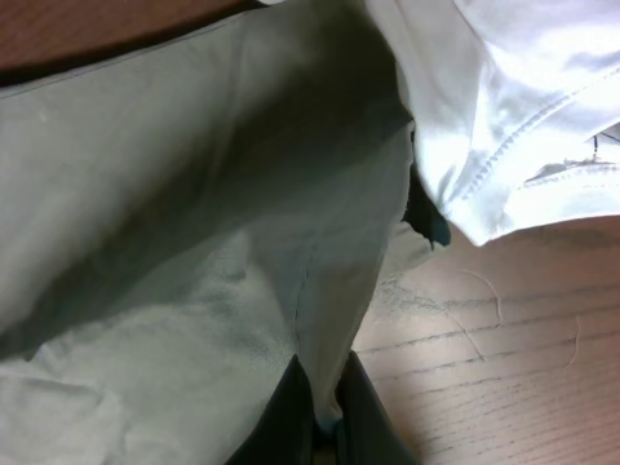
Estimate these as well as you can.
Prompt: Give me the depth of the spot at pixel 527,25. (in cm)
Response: Maybe 14.2 centimeters.

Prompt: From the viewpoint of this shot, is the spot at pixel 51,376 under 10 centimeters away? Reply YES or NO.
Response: NO

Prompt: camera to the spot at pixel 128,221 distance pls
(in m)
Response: 0.219 meters or so.

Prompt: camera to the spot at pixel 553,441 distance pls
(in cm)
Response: 23.7 centimeters, roughly.

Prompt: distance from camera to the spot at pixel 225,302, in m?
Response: Roughly 0.217 meters from the viewpoint.

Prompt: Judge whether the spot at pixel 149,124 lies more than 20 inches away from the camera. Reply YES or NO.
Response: NO

